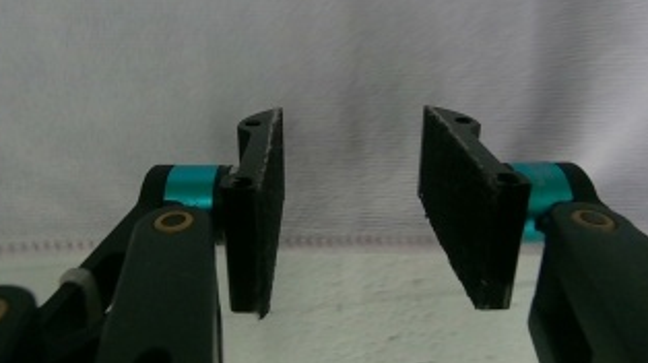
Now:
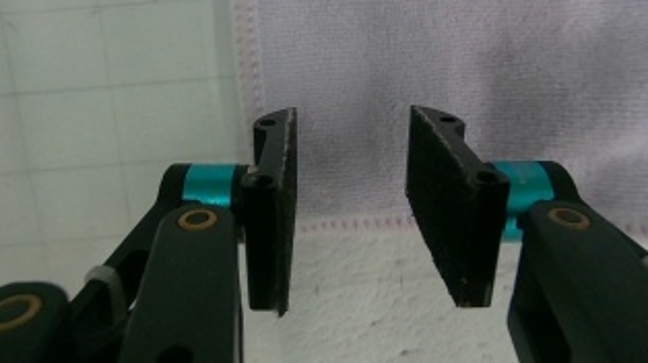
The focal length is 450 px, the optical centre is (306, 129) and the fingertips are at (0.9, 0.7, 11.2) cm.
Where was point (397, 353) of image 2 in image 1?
out of view
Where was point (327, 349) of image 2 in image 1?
out of view
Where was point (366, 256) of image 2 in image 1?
[386, 276]
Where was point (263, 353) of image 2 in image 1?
out of view
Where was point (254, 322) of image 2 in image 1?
[280, 339]
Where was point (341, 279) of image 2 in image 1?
[363, 297]
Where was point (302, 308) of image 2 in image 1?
[326, 324]
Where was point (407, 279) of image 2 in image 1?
[424, 297]
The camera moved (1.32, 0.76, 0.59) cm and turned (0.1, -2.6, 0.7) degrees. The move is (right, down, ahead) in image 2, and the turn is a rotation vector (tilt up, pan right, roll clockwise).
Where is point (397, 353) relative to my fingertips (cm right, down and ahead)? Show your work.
Match in image 1: out of view, so can't triangulate
Depth by eye ≈ 12.9 cm
Right of the camera = (x − centre x) × depth / focal length = (397 − 306) × 12.9 / 450 = 2.6 cm
Down from the camera = (y − centre y) × depth / focal length = (353 − 129) × 12.9 / 450 = 6.4 cm
Offset = (right, down, depth) − fingertips = (2.6, 6.4, 12.9) − (0.9, 0.7, 11.2) = (1.7, 5.7, 1.7) cm
Would the fingertips close on that exact spot? no
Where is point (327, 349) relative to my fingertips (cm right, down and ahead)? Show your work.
Match in image 1: out of view, so can't triangulate
Depth by eye ≈ 12.7 cm
Right of the camera = (x − centre x) × depth / focal length = (327 − 306) × 12.7 / 450 = 0.6 cm
Down from the camera = (y − centre y) × depth / focal length = (349 − 129) × 12.7 / 450 = 6.2 cm
Offset = (right, down, depth) − fingertips = (0.6, 6.2, 12.7) − (0.9, 0.7, 11.2) = (-0.3, 5.5, 1.5) cm
Would the fingertips close on that exact spot? no
